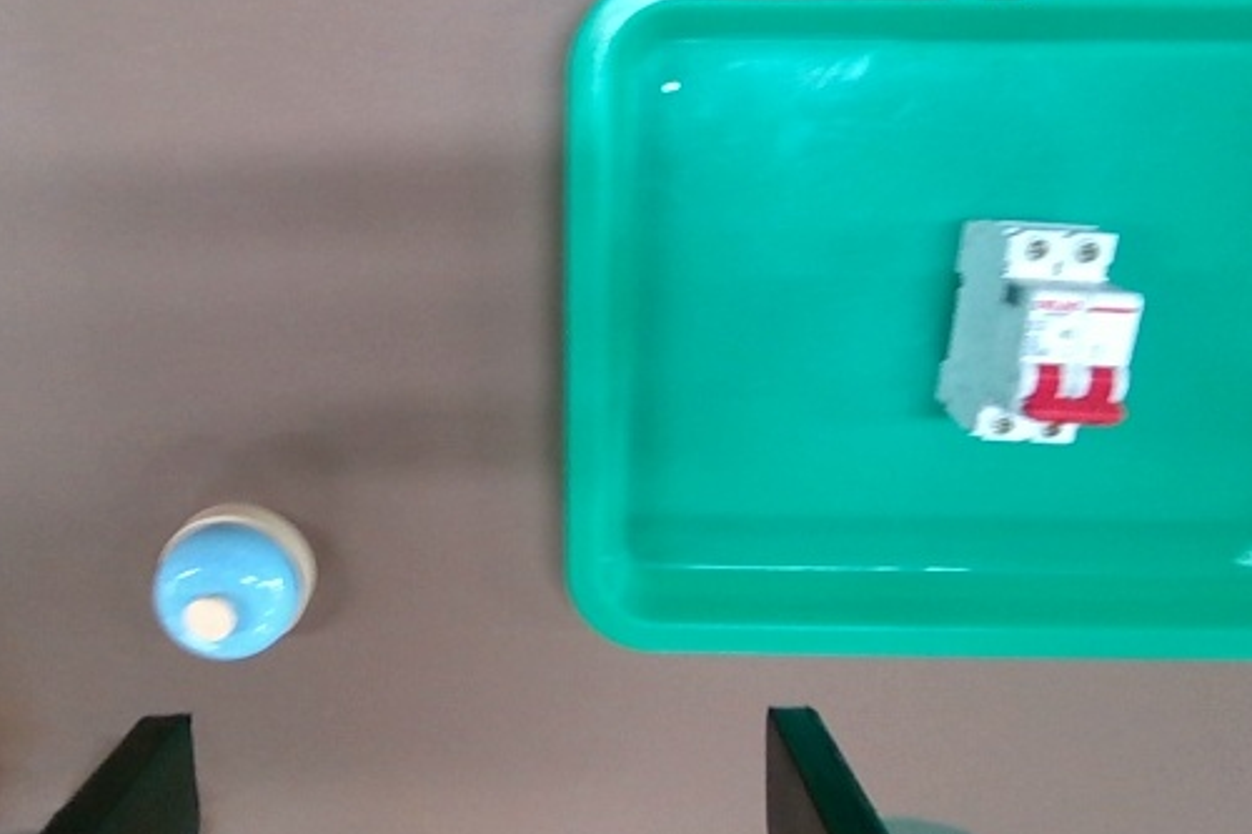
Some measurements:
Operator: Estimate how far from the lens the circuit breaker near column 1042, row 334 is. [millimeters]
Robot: About 319 millimeters.
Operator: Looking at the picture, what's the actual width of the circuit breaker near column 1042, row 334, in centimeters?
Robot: About 6 centimeters.
